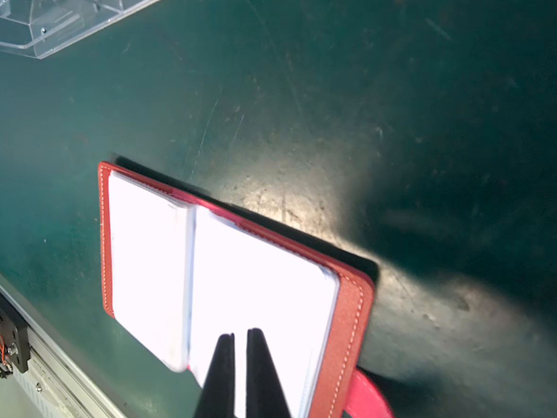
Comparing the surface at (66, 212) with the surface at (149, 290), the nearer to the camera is the surface at (149, 290).
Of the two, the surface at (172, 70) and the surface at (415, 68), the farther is the surface at (172, 70).
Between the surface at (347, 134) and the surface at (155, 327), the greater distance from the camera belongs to the surface at (155, 327).
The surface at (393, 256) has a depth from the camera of twelve centimetres.
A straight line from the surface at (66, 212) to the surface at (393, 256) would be twenty-two centimetres long.
